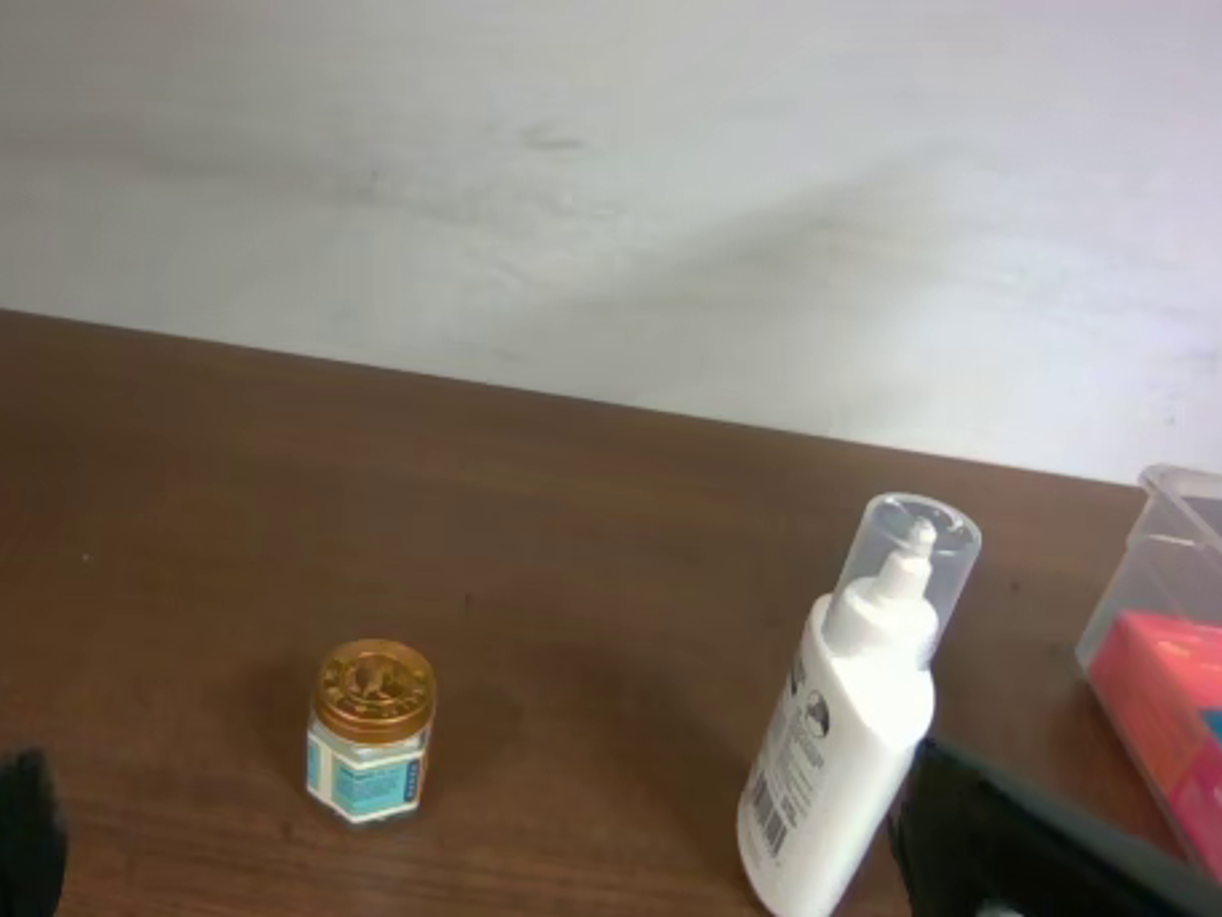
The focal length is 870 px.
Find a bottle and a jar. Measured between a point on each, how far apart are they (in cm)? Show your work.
Bottle: pixel (851, 720), depth ≈ 23.1 cm
Jar: pixel (375, 691), depth ≈ 27.6 cm
Offset across the image ≈ 13.3 cm
Depth offset = 27.6 - 23.1 = 4.5 cm
Total distance = √(offset across the image² + depth offset²) = √(13.3² + 4.5²) = 14.0 cm
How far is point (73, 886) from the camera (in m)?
0.261
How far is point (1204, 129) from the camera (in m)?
0.508
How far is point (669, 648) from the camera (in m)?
0.395
